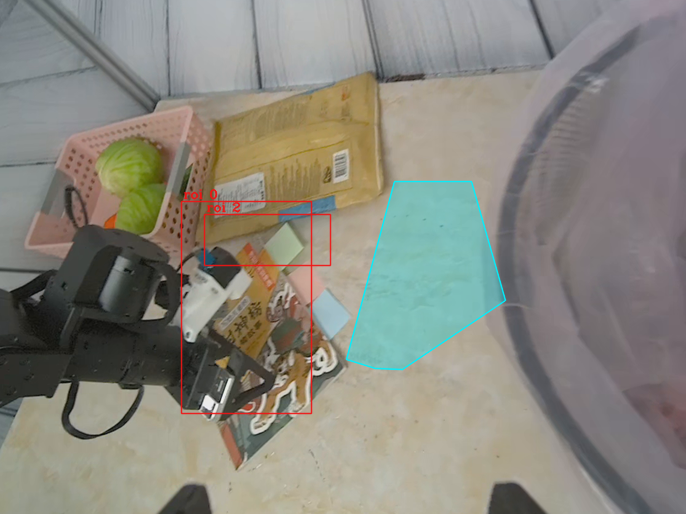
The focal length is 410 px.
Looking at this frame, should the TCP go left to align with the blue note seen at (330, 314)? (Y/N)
Y
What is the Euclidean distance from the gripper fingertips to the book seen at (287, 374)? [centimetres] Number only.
40.5
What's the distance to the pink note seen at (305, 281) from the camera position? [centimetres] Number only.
52.1
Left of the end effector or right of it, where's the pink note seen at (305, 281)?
left
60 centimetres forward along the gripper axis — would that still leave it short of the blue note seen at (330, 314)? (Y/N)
N
